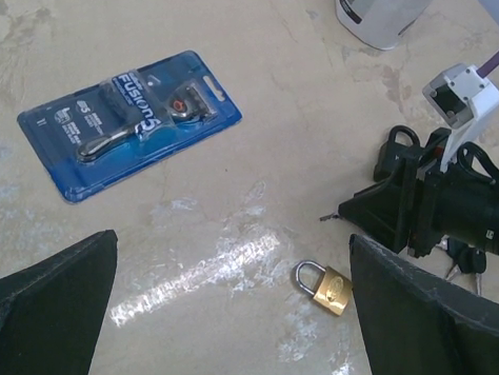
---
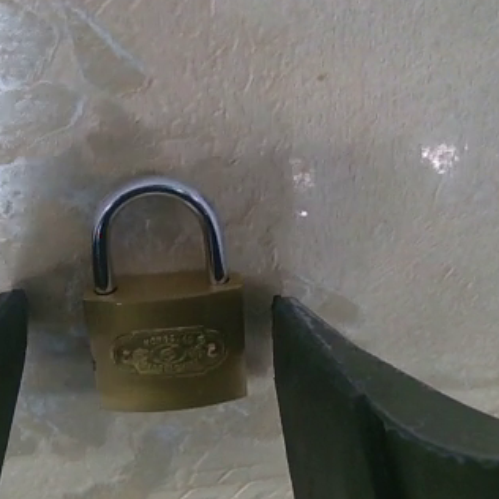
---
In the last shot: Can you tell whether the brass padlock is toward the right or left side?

Left

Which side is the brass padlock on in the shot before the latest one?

Right

